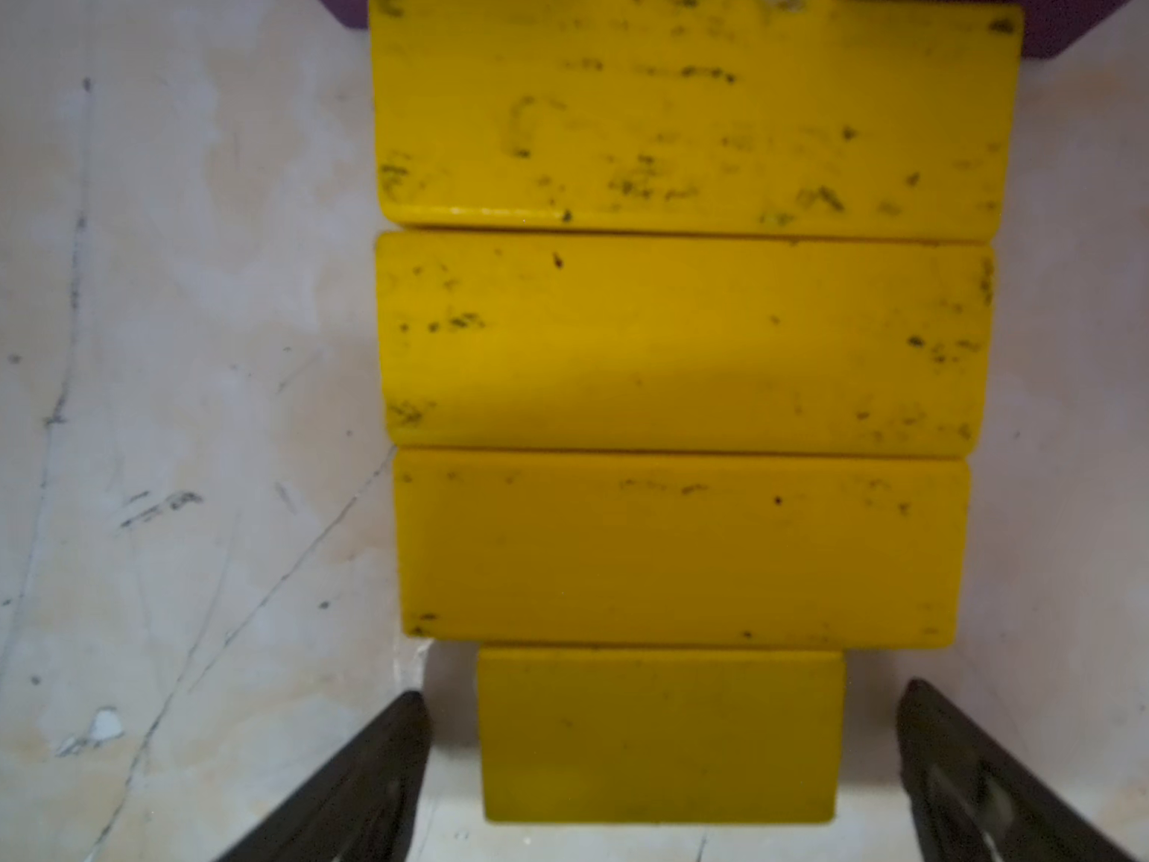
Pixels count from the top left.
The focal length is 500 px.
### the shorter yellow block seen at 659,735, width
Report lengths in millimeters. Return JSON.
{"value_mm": 30}

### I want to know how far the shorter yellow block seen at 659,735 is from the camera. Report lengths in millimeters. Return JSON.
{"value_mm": 84}

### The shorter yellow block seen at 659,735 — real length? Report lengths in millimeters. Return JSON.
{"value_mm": 61}

